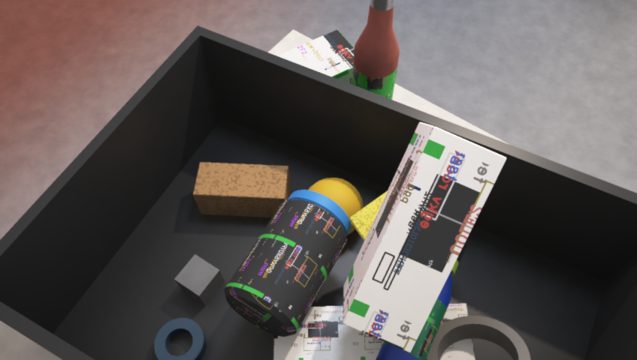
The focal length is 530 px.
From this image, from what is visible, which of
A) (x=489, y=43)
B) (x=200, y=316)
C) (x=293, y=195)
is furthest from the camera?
(x=489, y=43)

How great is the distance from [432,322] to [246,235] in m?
0.288

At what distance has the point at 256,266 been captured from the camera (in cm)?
52.1

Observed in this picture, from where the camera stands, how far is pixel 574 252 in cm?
64.4

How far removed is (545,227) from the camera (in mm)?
633

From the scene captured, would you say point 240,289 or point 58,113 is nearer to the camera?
point 240,289

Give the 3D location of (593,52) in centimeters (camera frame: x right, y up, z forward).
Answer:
(101.4, 47.3, 194.0)

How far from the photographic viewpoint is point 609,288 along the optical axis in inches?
24.92

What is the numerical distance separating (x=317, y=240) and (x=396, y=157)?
18.5cm

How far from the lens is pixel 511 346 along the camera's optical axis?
20.58 inches

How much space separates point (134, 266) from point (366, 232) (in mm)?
315

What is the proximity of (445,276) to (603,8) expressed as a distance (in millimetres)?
2065

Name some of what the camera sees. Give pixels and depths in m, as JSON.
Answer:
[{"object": "cube", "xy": [200, 280], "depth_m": 0.629}, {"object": "box", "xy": [418, 235], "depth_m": 0.424}, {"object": "jar", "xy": [289, 263], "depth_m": 0.521}]

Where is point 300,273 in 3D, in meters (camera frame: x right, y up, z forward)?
(-0.018, -0.093, 0.522)

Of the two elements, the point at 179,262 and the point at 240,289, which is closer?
the point at 240,289

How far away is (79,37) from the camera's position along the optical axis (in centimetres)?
202.1

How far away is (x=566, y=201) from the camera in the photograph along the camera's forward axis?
0.577 meters

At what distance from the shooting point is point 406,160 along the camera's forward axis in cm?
48.0
